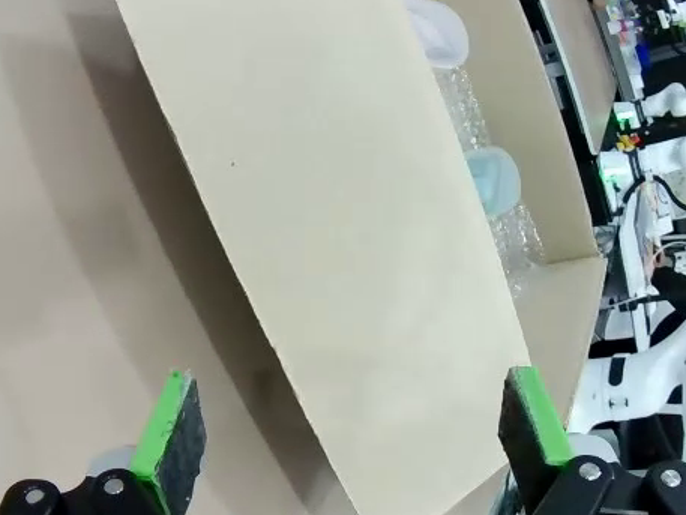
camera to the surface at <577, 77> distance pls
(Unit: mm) 1775 mm.
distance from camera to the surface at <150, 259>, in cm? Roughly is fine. 23 cm.
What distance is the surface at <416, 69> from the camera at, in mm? 245 mm.
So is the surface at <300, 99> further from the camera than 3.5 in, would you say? Yes.
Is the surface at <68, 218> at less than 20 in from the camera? Yes.
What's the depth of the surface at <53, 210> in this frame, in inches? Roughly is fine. 8 in.
